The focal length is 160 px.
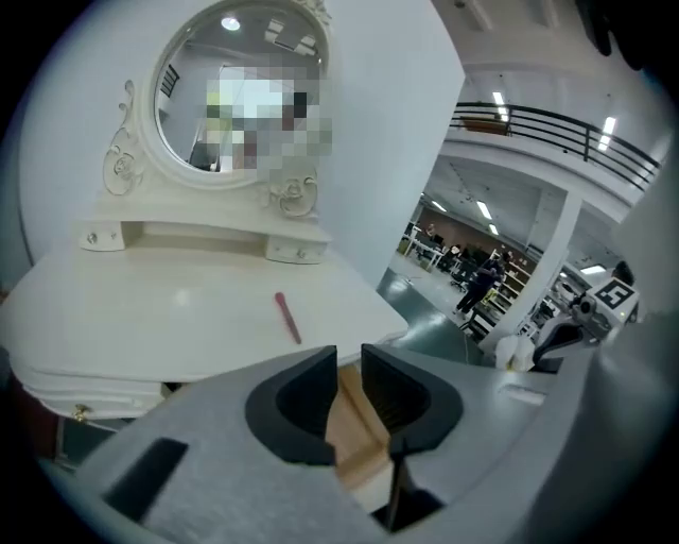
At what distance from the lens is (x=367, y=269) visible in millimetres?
910

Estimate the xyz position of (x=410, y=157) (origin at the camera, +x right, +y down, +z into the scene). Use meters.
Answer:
(0.318, -0.544, 0.642)

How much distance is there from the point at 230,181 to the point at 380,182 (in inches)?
22.58

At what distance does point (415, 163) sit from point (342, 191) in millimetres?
443

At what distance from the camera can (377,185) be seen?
25.44 inches

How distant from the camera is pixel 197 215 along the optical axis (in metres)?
0.309

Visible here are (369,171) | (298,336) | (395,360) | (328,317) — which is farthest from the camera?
(369,171)

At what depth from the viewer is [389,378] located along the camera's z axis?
7.0cm

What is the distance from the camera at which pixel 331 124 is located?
0.401 meters

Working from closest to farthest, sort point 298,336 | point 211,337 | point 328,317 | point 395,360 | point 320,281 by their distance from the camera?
point 395,360, point 211,337, point 298,336, point 328,317, point 320,281

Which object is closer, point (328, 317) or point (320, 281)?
point (328, 317)

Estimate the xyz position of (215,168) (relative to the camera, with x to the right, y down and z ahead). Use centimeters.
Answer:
(-36.2, -29.1, 33.5)

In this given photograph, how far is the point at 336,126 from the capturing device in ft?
1.430

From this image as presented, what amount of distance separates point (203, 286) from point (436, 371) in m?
0.379

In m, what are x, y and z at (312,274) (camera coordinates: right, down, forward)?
(-0.089, 0.010, 0.450)

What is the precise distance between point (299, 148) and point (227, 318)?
47.4 centimetres

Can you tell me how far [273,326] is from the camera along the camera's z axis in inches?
10.23

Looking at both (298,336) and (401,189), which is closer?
(298,336)

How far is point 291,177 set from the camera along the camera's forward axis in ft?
1.424

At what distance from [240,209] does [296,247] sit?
20.4 centimetres

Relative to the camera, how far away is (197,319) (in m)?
0.202
